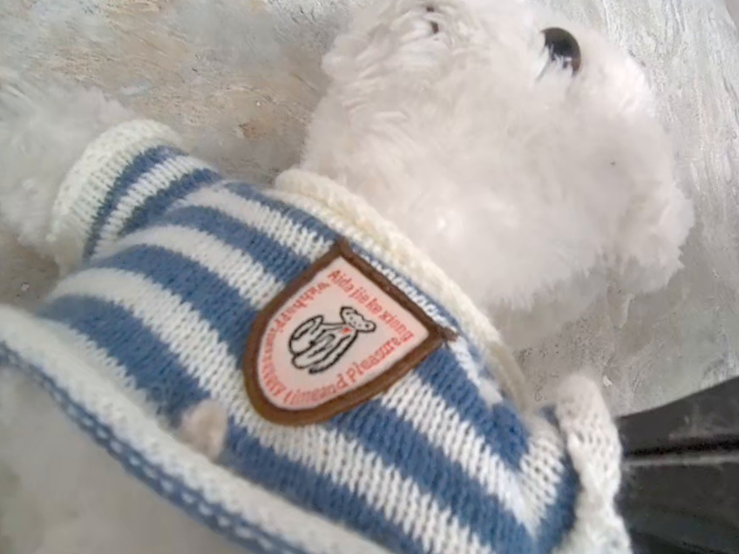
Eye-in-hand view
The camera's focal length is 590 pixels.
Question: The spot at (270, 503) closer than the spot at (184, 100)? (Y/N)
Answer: Y.

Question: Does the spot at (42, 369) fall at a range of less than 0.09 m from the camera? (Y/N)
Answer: N.

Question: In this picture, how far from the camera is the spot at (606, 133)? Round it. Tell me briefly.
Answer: Looks like 0.16 m.

